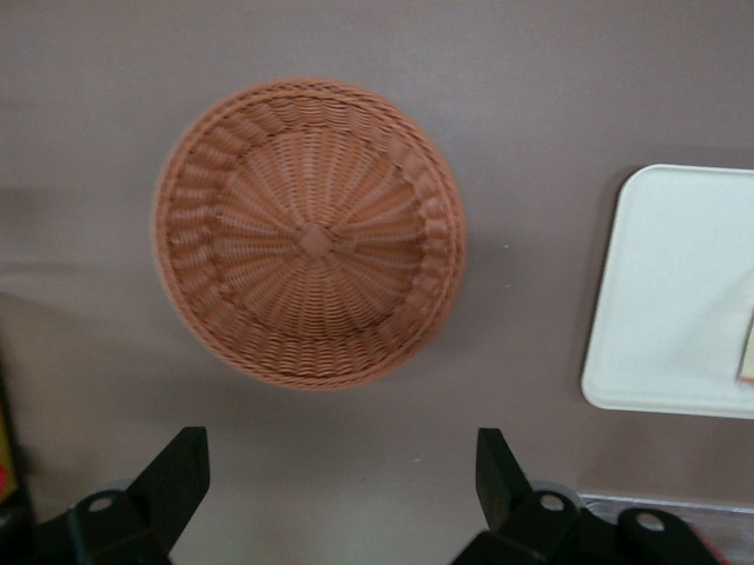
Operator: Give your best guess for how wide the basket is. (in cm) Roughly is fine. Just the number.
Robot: 29
